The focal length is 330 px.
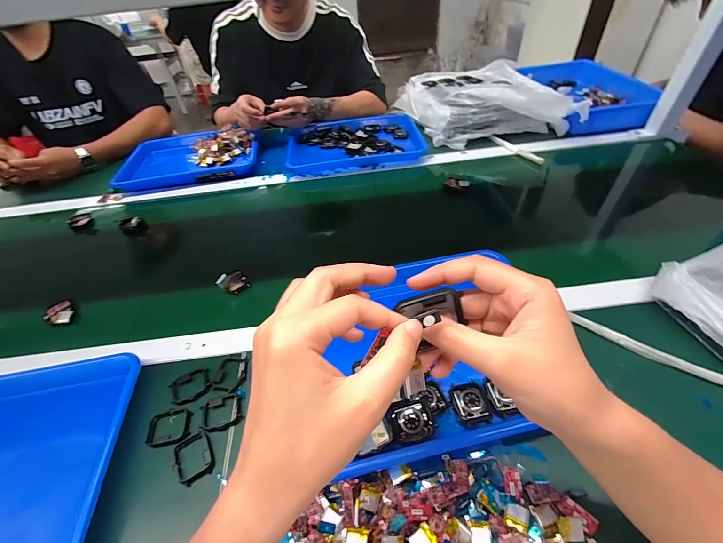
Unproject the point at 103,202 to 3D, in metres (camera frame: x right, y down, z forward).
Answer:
(-0.590, -0.157, 0.758)

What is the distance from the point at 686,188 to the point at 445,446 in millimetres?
1019

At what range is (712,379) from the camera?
36.1 centimetres

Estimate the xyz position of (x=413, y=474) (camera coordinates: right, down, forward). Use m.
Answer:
(0.050, 0.194, 0.318)

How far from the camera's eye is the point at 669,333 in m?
0.42

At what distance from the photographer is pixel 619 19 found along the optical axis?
3.842 feet

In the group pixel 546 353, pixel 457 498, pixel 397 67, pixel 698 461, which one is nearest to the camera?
pixel 546 353

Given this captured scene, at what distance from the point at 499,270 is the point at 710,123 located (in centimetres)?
89.5

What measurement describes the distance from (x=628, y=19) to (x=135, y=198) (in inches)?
65.42

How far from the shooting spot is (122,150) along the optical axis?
0.96m

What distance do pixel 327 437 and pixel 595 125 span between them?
2.910 feet

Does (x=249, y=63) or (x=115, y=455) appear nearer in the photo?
(x=115, y=455)

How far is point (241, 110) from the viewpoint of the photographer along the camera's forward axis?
806 millimetres

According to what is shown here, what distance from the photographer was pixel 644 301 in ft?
1.43

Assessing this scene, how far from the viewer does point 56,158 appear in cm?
82.3

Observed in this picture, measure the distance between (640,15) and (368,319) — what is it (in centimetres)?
159.4

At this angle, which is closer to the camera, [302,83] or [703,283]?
[703,283]

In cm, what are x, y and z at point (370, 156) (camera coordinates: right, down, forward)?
(2.0, -26.3, 76.2)

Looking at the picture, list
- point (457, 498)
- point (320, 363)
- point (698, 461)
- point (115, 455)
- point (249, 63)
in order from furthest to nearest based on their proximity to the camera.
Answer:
point (249, 63), point (115, 455), point (457, 498), point (698, 461), point (320, 363)

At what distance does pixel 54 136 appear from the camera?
3.459 feet

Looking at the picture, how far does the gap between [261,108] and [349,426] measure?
0.86 meters

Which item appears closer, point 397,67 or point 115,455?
point 115,455

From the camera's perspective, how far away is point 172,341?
45.4 cm
